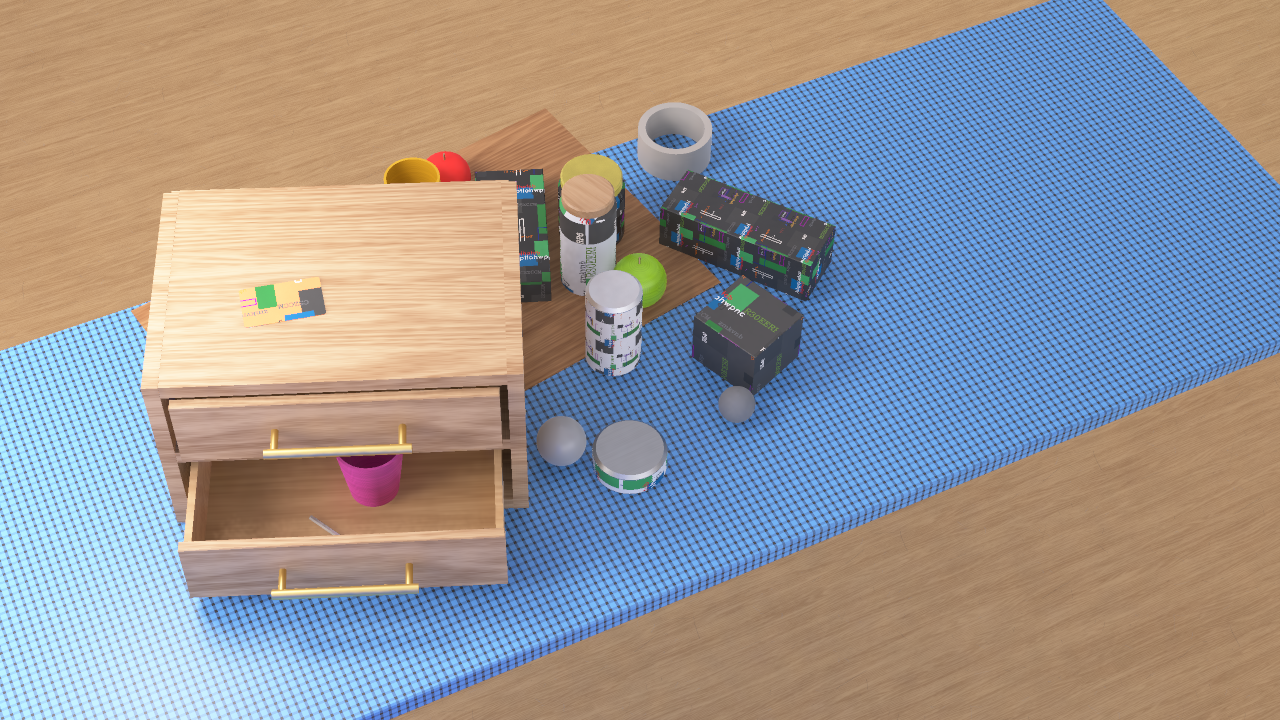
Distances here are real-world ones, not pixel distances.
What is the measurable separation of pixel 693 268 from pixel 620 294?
0.214 meters

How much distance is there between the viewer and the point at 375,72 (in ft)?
13.232

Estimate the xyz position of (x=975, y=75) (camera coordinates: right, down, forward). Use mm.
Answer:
(454, -385, 2720)

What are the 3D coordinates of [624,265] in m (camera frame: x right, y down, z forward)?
(-0.019, -0.113, 2.409)

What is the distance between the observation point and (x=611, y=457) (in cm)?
225.7

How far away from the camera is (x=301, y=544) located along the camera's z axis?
208.5 cm

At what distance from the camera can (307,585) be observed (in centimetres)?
214.3

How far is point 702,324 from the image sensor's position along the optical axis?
233.7 cm

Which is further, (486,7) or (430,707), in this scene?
(486,7)

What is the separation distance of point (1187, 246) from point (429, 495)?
3.319 ft

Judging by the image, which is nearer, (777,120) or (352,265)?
(352,265)

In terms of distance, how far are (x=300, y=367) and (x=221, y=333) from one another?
98 mm

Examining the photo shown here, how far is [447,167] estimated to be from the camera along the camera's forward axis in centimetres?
250.8

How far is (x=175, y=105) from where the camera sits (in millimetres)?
3962

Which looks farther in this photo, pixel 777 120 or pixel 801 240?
pixel 777 120

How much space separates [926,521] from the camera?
11.041 feet

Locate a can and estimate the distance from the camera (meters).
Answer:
[613, 322], 2.294 meters

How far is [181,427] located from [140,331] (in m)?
0.363
